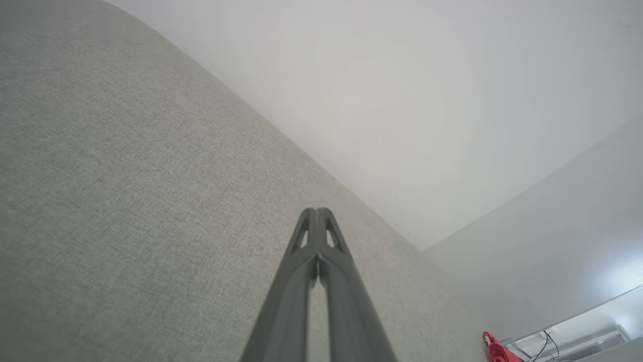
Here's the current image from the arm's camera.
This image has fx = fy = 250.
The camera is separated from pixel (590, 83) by 0.523 m.
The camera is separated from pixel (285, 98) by 0.582 m.
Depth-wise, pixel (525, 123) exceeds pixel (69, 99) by 0.394 m.
